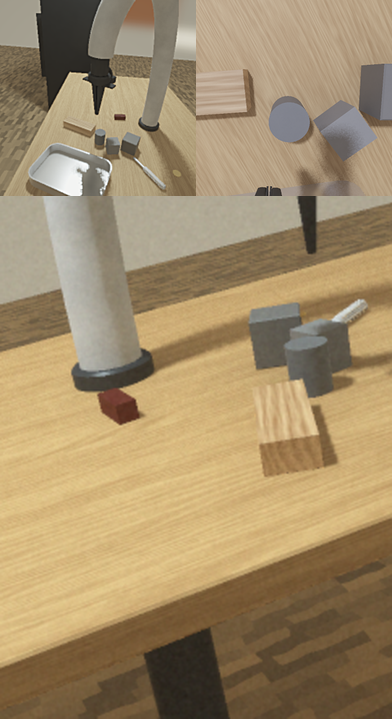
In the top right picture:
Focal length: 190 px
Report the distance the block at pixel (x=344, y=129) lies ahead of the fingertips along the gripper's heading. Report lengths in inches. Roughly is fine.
3 in
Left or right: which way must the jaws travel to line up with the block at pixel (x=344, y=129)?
Right
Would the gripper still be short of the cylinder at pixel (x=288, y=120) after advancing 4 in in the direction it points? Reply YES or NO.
NO
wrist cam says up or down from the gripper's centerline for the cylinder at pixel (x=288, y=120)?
Up
